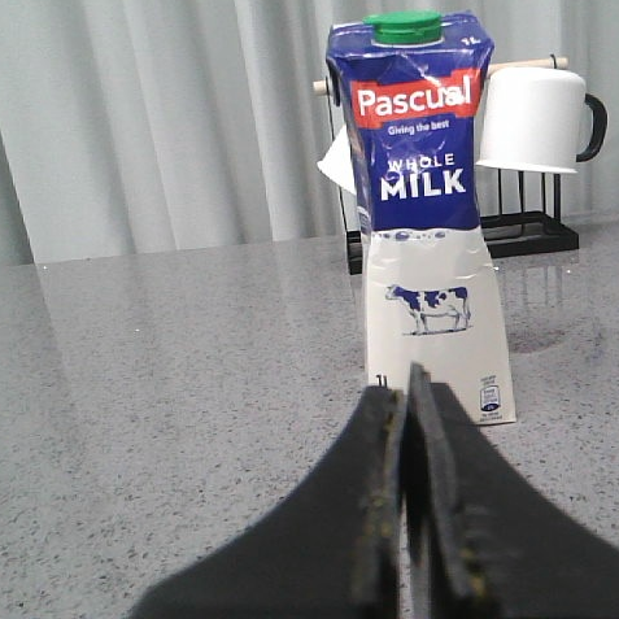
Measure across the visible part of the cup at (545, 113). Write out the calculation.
True size ≈ 8.5 cm
Edge pixels: (538, 171), (551, 68)
Size in the image = √((551 − 538)² + (171 − 68)²) = 104 px
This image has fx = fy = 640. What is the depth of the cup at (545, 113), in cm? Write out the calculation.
Distance from the camera = focal length × true size / size in the image = 640 × 8.5 / 104 = 52.3 cm
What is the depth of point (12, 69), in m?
0.67
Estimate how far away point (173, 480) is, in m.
0.31
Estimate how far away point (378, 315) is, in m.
0.30
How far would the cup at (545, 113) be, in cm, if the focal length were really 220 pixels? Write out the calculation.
Distance from the camera = focal length × true size / size in the image = 220 × 8.5 / 104 = 18.0 cm
